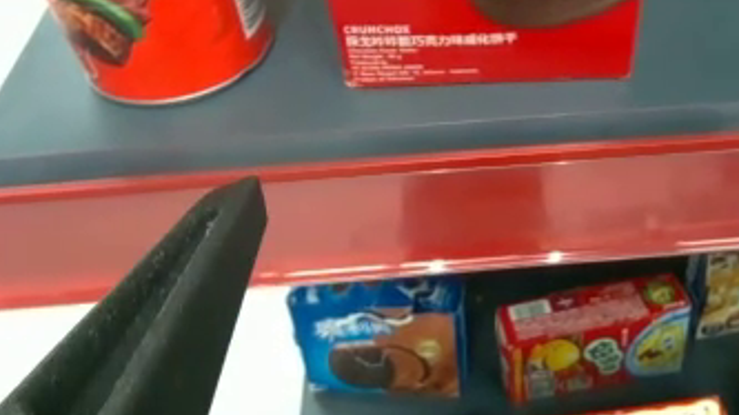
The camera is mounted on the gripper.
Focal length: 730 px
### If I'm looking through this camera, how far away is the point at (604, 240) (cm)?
22.6 cm

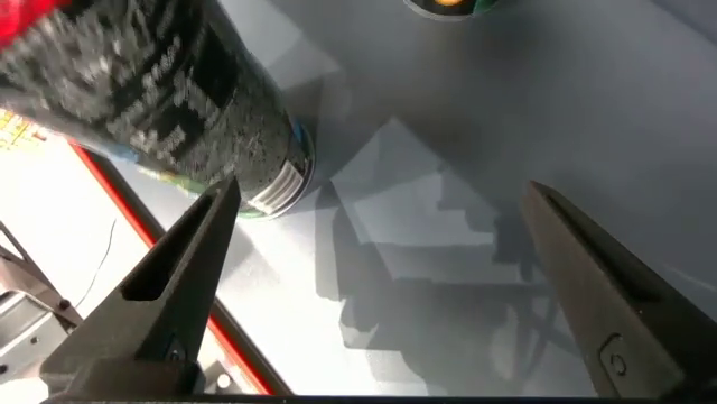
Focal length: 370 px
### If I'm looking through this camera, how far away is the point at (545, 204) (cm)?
11.0 cm

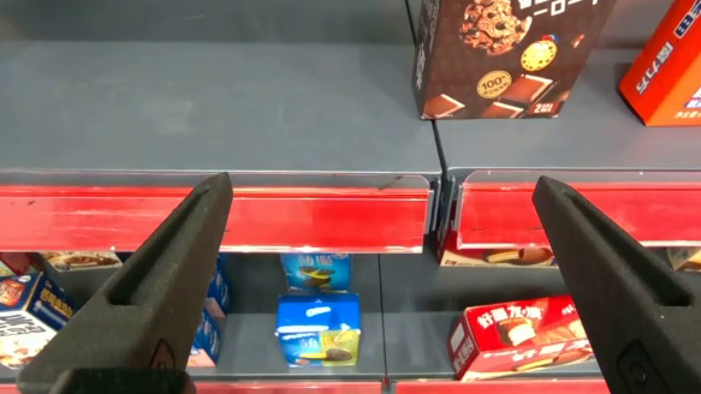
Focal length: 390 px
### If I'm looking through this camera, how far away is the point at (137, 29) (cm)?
31.6 cm

